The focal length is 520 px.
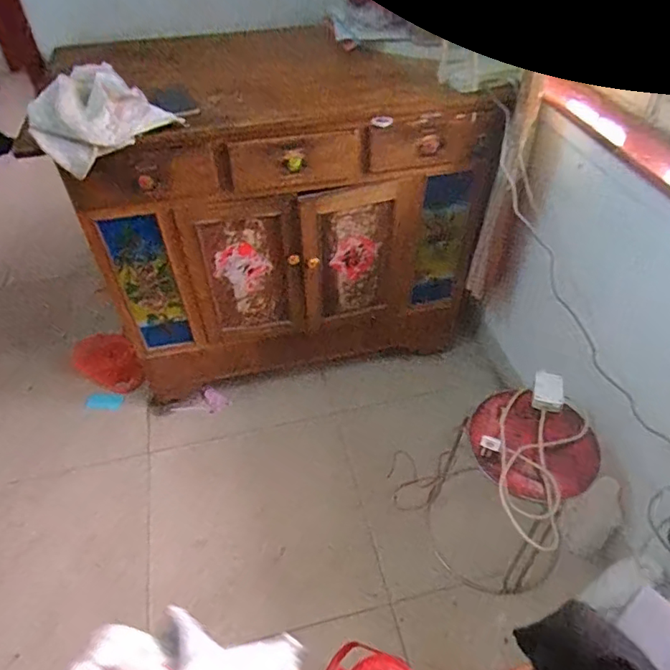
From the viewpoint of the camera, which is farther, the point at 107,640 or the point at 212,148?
the point at 212,148

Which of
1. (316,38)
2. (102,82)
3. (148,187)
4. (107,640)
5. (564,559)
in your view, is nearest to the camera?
(107,640)

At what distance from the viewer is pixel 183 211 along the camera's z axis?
4.183 ft

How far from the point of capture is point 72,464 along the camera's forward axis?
64.04 inches

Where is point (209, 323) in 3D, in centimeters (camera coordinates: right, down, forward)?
(-38.6, -3.4, 159.5)

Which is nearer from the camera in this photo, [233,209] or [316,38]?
[233,209]

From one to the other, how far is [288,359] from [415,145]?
823mm

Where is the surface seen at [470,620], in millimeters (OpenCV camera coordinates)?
(347, 731, 1332)

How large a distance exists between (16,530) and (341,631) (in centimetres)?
97.4

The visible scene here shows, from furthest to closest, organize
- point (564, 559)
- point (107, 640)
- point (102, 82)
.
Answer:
point (564, 559), point (102, 82), point (107, 640)

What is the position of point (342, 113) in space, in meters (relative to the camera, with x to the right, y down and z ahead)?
(0.017, -0.506, 1.188)

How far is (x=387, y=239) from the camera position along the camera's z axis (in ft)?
4.816

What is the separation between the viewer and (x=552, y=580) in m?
1.314

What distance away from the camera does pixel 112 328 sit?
1732 mm

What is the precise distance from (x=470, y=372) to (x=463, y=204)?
58.6 centimetres

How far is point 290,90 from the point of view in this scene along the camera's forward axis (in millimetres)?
1202

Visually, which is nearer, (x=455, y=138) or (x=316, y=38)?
(x=455, y=138)

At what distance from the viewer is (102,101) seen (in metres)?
1.065

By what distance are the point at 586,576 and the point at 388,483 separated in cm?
55.9

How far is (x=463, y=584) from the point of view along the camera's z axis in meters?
1.366

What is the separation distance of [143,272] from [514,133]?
100.0cm

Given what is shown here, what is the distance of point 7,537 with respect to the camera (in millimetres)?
1498

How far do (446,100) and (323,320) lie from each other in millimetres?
725
